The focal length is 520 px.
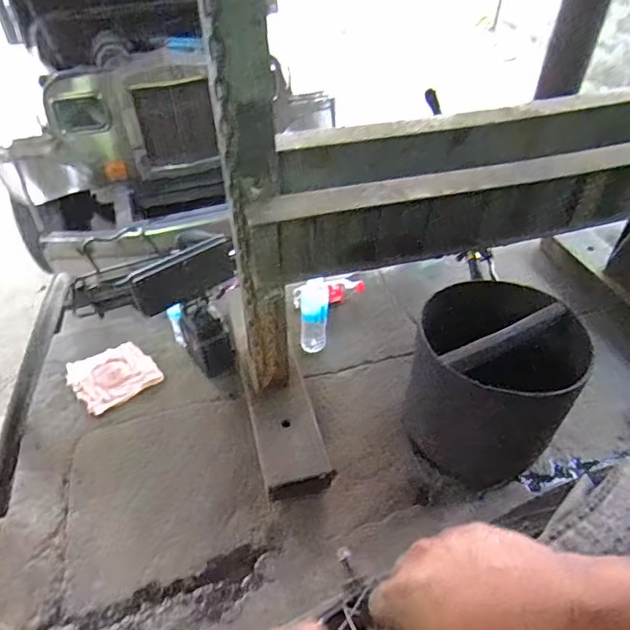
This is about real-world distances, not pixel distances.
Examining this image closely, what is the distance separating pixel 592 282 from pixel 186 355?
3.575ft

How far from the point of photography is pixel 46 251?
6.986ft

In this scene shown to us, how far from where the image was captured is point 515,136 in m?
1.050

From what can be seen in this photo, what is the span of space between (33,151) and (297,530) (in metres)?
2.057

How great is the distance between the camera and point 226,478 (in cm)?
103.1

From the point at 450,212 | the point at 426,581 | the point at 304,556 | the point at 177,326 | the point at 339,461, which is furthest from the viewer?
the point at 177,326

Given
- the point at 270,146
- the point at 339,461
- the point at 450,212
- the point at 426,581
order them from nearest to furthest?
the point at 426,581 → the point at 270,146 → the point at 450,212 → the point at 339,461

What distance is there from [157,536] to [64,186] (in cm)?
190.5

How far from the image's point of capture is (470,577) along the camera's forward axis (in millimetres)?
291

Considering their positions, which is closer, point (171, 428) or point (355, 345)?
point (171, 428)

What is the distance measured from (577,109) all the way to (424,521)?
2.820ft

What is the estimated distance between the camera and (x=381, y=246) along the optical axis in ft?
2.870

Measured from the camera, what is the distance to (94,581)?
35.36 inches

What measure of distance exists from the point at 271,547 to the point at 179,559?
16.4 centimetres

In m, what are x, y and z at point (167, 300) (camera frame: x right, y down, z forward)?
(-0.312, -0.032, 1.088)

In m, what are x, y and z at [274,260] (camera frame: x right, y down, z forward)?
(-0.064, -0.087, 0.816)

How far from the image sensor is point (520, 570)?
284mm

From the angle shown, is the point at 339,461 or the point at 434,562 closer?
the point at 434,562

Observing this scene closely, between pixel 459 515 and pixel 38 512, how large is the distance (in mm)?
803

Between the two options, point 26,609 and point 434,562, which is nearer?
point 434,562

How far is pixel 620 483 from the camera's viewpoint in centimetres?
43.8

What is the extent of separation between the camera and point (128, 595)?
0.885 meters

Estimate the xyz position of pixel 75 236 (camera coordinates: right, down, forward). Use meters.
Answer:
(-0.961, -0.313, 2.071)
